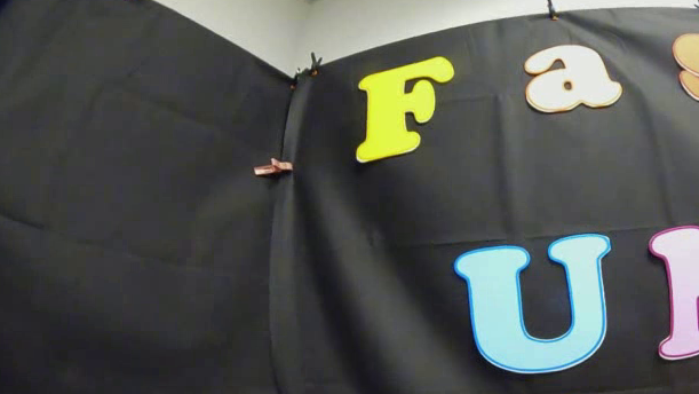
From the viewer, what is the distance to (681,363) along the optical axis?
404 mm

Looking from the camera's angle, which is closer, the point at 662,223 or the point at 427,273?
the point at 662,223

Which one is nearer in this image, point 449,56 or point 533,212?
point 533,212

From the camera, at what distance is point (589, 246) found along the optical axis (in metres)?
0.609

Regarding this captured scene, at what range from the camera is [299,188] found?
1070 millimetres

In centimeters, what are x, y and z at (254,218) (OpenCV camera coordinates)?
(-26.7, 5.9, 99.4)

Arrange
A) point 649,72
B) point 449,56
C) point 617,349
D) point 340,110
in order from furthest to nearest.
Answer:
point 340,110
point 449,56
point 649,72
point 617,349

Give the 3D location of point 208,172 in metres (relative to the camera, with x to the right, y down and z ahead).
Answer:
(-0.377, -0.080, 0.915)

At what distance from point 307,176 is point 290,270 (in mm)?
305

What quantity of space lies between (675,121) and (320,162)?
37.40 inches

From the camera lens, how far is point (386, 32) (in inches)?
49.56

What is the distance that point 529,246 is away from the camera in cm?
68.4

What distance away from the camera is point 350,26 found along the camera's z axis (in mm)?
1417

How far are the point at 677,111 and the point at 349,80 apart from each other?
3.211ft

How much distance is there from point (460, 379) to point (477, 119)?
0.709 metres

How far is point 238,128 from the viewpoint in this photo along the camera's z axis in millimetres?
1036

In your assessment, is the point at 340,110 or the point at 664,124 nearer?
the point at 664,124

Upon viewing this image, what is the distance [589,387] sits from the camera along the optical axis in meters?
0.501

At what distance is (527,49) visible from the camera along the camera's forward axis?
34.68 inches

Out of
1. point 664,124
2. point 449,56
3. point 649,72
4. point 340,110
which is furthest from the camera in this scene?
point 340,110

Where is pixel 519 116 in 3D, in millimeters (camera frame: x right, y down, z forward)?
(403, -237, 810)

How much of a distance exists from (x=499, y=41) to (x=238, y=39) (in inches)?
38.89

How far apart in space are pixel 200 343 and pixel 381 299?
0.449m
